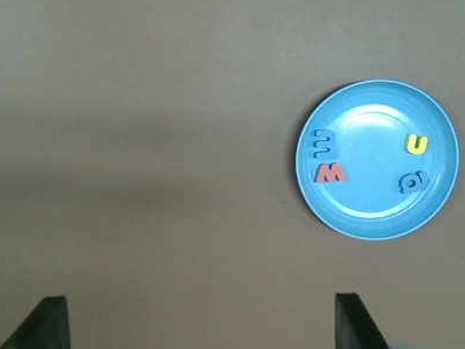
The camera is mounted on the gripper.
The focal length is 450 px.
Q: What's the distance from my viewpoint to the blue plate seen at (376,156)? No need to be exact.
A: 561 millimeters.
Q: Would a 93 millimeters slot accommodate the blue plate seen at (376,156) widthwise? Write 1 for yes and 0 for no.
A: 0
